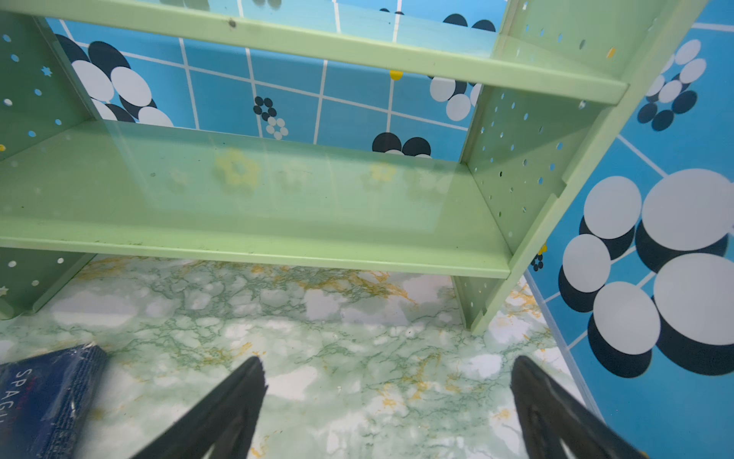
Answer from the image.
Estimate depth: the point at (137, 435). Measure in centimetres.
Around 21.6cm
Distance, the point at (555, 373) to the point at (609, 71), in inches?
Around 11.8in
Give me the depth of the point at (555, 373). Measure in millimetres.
Around 304mm
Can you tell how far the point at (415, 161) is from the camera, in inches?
Around 14.4in
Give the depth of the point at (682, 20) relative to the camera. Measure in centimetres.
Around 12.2cm
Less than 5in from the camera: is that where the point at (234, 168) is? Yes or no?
No
